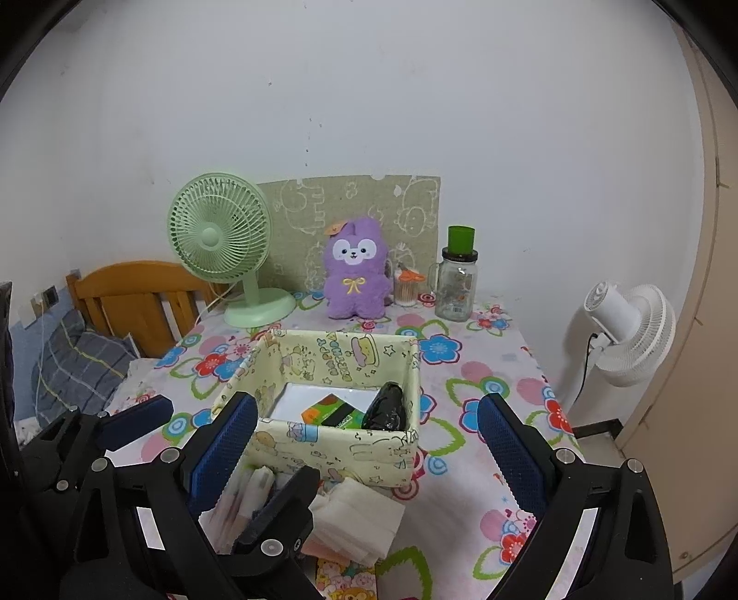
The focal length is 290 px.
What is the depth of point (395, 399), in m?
0.290
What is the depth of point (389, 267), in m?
0.664
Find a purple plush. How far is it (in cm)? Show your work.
Pixel: (353, 273)
Endpoints: (325, 269), (386, 267)
Size in pixels = sqrt((386 - 325)^2 + (269 - 267)^2) = 61 px
True size ≈ 12.9 cm
Distance from the camera = focal length * true size / size in pixels = 290 * 12.9 / 61 = 61.3 cm
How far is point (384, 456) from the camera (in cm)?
22.5
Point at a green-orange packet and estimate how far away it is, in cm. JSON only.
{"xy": [332, 411], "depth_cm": 32.1}
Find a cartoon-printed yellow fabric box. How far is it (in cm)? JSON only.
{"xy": [337, 443], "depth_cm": 22.1}
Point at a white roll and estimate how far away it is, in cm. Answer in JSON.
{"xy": [261, 480], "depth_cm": 24.3}
